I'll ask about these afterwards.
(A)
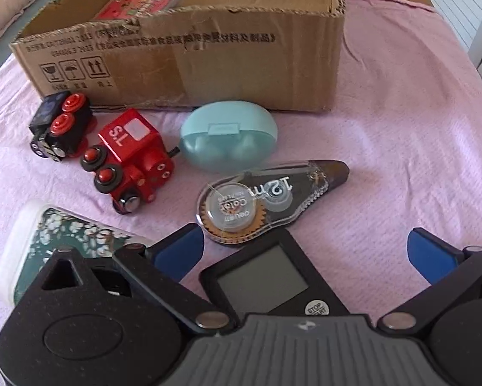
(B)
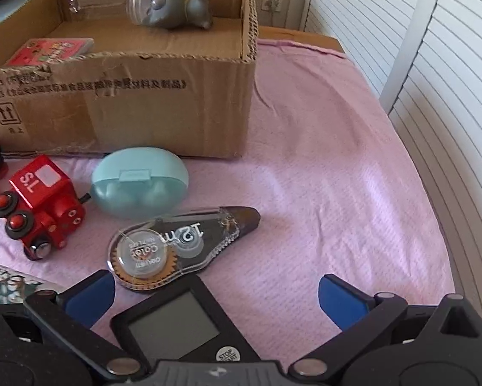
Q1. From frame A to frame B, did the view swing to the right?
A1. Yes.

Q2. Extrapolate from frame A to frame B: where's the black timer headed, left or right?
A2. Left.

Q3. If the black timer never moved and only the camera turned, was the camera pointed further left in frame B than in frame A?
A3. No.

